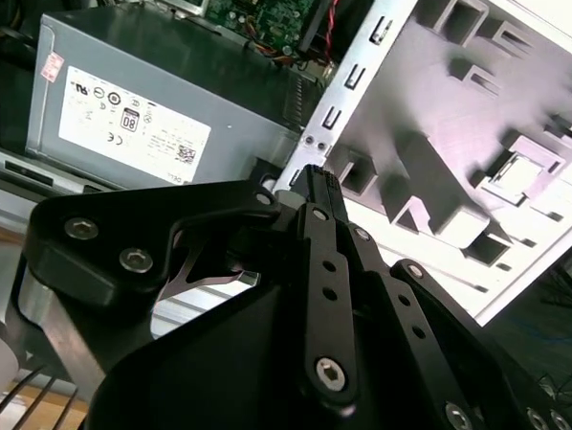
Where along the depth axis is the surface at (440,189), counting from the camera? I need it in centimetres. 27.8
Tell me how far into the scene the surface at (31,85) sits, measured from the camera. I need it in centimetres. 32.1
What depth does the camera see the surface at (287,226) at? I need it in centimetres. 11.8
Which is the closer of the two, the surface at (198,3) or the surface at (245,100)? surface at (245,100)
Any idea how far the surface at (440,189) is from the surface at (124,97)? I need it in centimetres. 21.9
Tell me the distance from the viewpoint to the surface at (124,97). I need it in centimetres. 19.9
